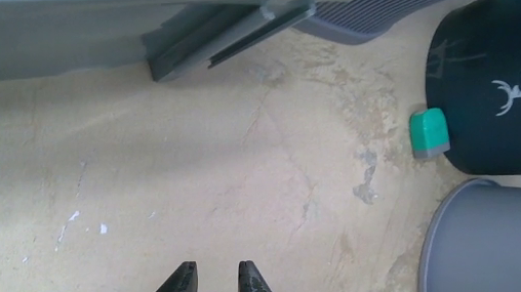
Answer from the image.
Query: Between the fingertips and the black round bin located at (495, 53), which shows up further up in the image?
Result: the black round bin located at (495, 53)
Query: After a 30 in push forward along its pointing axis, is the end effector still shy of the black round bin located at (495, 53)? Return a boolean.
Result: false
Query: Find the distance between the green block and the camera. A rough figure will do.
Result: 18 in
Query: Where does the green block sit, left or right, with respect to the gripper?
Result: right
